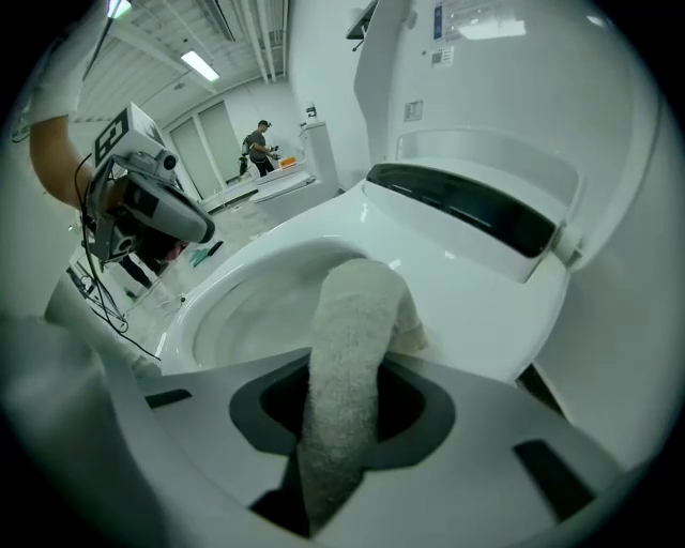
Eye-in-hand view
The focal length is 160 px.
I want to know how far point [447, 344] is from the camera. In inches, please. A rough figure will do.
I'd estimate 4 inches.

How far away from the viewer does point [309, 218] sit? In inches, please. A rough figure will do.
About 12 inches from the camera.

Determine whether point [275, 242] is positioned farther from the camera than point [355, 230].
yes

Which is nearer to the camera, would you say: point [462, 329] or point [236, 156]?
Point [462, 329], by the look of it.

